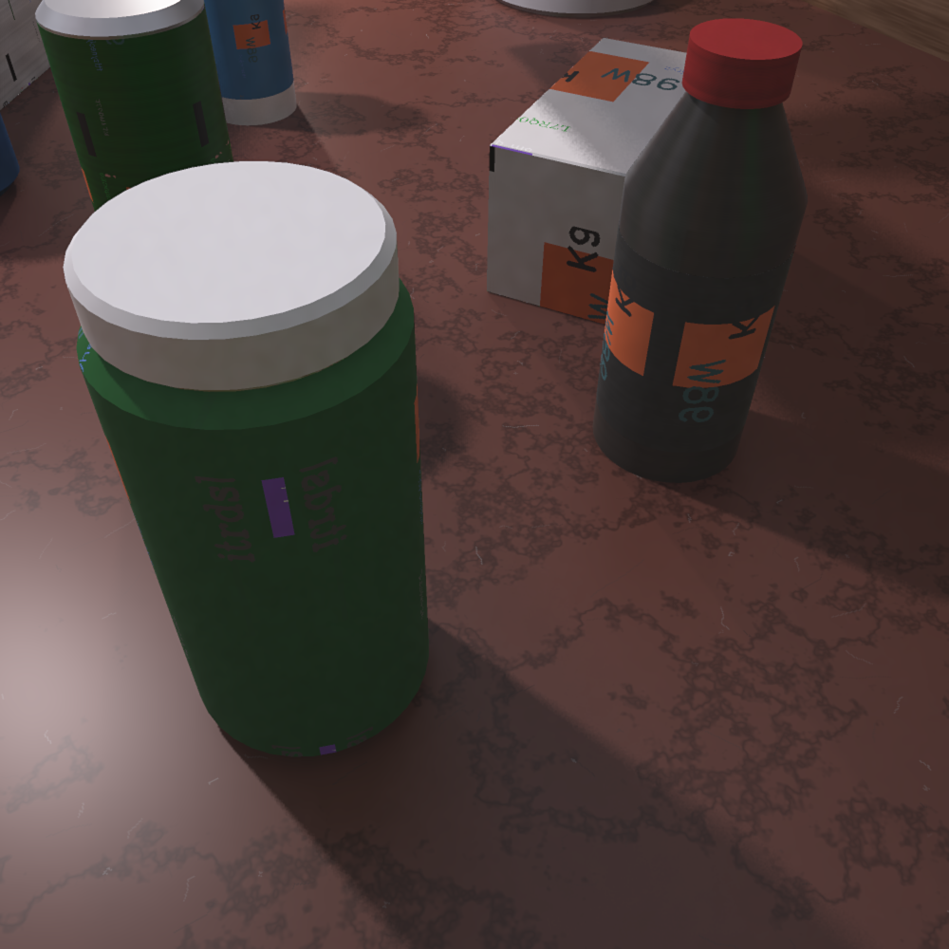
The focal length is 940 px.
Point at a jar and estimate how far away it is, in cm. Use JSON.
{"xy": [266, 438], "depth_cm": 17.1}
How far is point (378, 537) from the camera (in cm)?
20.6
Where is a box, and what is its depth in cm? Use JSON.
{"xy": [574, 176], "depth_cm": 36.3}
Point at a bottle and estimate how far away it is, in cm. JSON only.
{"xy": [701, 258], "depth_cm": 27.1}
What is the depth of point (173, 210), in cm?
18.4
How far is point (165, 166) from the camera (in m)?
0.319
